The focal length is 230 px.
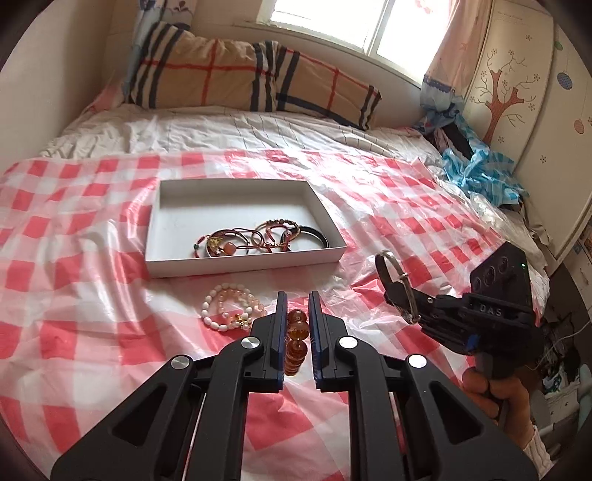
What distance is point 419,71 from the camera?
1.06 m

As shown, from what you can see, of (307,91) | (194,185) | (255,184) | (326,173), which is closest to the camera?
(194,185)

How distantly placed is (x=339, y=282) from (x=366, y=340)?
101 millimetres

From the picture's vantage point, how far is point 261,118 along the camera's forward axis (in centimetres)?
76.3

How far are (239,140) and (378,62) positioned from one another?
100.3cm

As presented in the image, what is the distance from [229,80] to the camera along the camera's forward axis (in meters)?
0.70

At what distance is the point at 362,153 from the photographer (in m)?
0.78

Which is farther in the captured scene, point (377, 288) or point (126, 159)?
point (126, 159)

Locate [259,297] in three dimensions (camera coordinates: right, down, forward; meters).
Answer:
(-0.044, 0.071, 0.280)

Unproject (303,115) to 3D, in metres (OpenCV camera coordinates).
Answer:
(0.041, -0.545, 0.889)

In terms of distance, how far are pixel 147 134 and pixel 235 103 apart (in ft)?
1.29

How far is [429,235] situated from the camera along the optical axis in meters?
0.47

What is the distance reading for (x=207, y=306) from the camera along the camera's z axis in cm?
24.9

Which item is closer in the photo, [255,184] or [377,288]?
[377,288]

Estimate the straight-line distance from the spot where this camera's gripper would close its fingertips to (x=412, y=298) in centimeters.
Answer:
10.5

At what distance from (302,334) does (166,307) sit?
0.611 ft

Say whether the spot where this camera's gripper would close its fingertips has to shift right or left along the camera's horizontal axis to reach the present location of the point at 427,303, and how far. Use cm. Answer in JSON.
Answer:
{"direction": "right", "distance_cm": 11.3}

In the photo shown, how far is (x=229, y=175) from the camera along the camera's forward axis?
47.2 centimetres

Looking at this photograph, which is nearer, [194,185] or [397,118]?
[194,185]

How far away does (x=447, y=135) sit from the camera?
1121mm

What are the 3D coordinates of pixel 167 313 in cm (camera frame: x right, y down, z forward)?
(-13.9, 7.9, 21.3)

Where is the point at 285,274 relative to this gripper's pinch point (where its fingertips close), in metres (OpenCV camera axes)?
(-0.012, 0.012, 0.190)

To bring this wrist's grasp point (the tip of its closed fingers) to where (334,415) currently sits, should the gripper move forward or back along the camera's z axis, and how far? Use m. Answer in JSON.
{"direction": "forward", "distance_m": 0.035}

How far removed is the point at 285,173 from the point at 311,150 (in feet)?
0.57

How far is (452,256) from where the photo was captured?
437 millimetres

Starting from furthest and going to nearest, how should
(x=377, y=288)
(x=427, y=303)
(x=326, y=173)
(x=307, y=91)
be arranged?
(x=307, y=91) → (x=326, y=173) → (x=377, y=288) → (x=427, y=303)

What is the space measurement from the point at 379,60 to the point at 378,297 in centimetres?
141.5
